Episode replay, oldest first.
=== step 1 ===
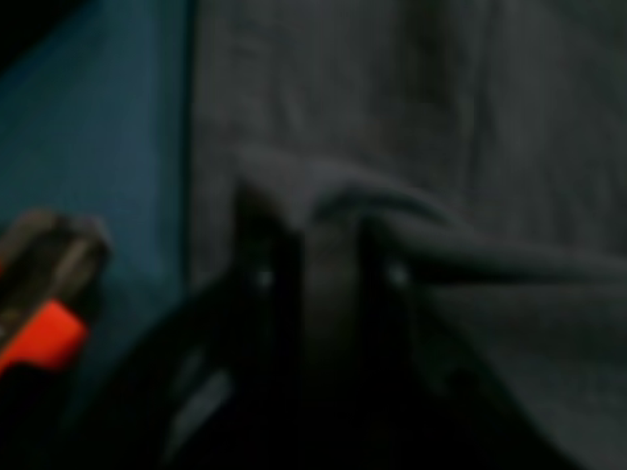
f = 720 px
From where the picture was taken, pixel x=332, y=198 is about six inches away.
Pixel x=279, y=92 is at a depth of six inches.
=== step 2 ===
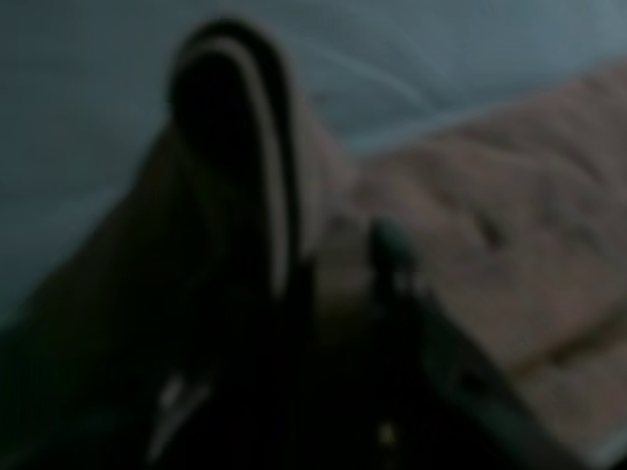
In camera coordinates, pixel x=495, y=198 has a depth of eleven inches.
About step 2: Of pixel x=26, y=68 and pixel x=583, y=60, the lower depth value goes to pixel x=26, y=68.
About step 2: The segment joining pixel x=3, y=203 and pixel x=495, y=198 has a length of seven inches.
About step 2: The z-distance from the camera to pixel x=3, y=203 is eight inches.
